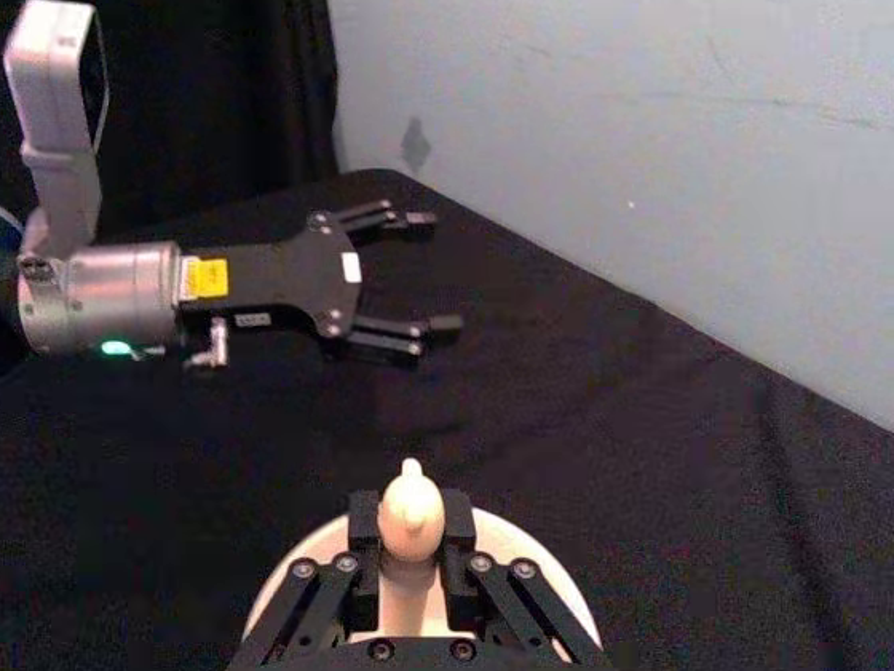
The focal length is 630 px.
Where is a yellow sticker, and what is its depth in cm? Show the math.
Pixel: (203, 277)
Opposite edges: (182, 278), (227, 278)
Size in pixels = 227 - 182 = 45 px
Physical size ≈ 2.3 cm
Distance = focal length · physical size / size in pixels = 630 · 2.3 / 45 = 32.2 cm
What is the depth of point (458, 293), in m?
0.569
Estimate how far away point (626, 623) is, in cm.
30.0
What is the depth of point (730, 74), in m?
0.411
